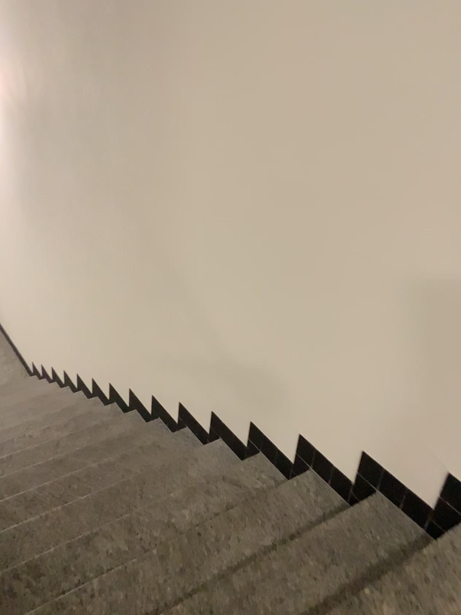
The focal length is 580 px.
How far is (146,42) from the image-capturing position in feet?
8.58

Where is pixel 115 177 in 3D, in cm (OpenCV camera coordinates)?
(-62, -71, 318)

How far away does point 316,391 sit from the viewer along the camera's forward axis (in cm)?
218

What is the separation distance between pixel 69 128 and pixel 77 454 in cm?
194

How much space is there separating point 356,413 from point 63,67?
2666 mm

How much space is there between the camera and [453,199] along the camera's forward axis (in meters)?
1.52

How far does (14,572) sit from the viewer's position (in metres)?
2.02

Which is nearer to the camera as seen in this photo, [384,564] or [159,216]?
[384,564]

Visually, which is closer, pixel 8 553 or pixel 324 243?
pixel 324 243

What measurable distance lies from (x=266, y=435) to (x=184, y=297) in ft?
2.59

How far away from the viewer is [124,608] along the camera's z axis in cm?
167

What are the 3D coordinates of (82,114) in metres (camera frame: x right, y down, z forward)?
(-0.84, -1.10, 3.35)

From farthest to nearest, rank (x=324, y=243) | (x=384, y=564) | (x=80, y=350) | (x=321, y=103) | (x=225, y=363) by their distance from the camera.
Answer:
(x=80, y=350) > (x=225, y=363) > (x=324, y=243) > (x=321, y=103) > (x=384, y=564)

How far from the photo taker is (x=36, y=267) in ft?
15.6

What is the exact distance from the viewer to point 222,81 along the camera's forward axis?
2231 mm

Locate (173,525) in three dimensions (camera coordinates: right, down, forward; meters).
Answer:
(-0.21, 0.79, 2.10)

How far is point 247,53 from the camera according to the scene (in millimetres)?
2074

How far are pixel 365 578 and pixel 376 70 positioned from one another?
54.9 inches

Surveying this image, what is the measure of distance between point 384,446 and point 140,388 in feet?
6.36

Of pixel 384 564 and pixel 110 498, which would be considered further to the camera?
pixel 110 498

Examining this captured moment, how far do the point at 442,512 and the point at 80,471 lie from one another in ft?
5.69

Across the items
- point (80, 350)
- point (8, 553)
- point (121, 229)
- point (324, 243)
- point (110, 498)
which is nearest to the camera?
point (324, 243)

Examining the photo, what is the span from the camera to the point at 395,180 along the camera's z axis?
1667 mm
